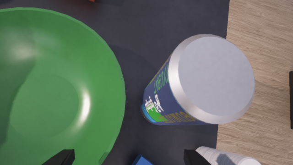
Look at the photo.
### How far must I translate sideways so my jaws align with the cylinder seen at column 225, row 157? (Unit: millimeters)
Best guess: 86 mm to the right.

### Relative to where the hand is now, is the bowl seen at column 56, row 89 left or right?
I'm going with left.

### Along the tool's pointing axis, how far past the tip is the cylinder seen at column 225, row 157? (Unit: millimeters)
25 mm ahead.

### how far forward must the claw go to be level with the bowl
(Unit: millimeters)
About 85 mm.

